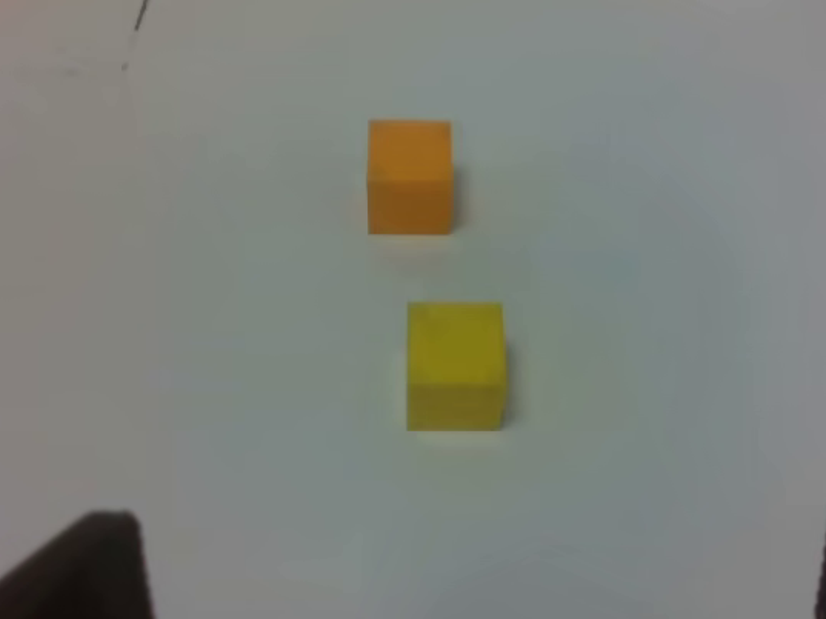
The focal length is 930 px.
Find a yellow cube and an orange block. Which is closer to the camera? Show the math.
Yellow cube: at (457, 345), depth: about 38.7 cm
Orange block: at (413, 170), depth: about 44.8 cm
Depths: 38.7 < 44.8
Closer to the camera: yellow cube
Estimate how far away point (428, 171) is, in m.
0.448
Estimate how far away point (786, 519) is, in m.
0.395
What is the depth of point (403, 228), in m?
0.476
